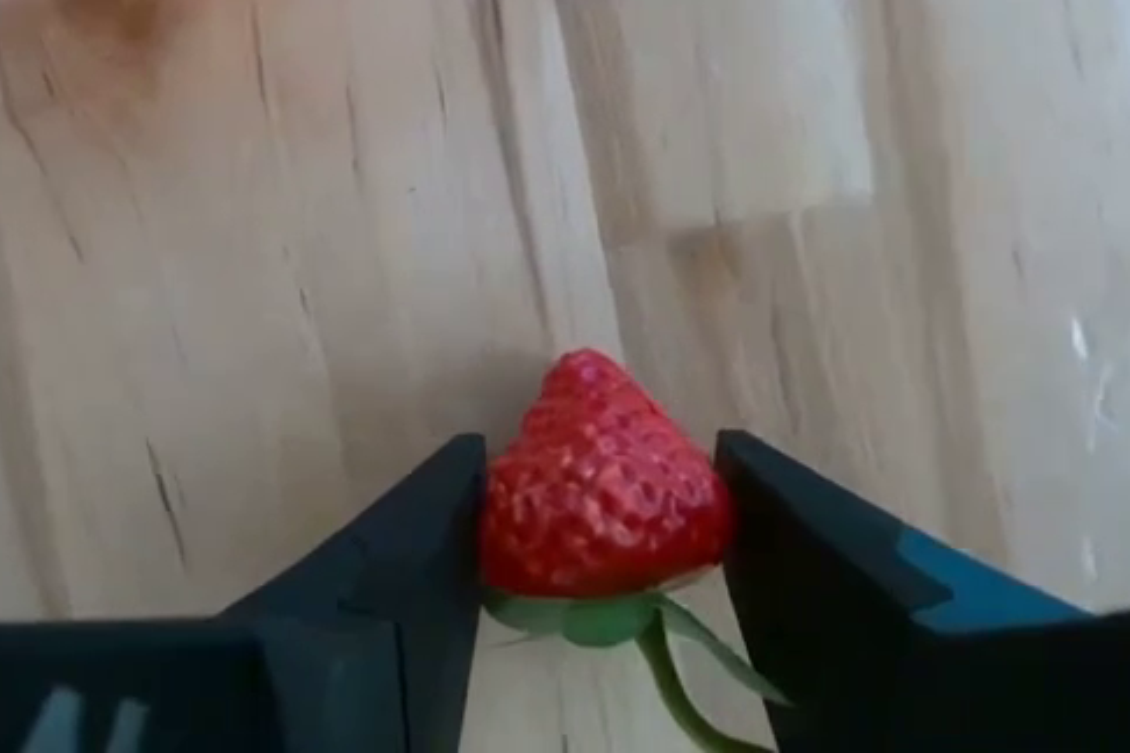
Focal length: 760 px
6 cm of clearance, enough for the small red fruit at pixel <608, 496>? Answer: yep
Looking at this photo, what's the depth of the small red fruit at pixel <608, 496>? Answer: 9 cm.
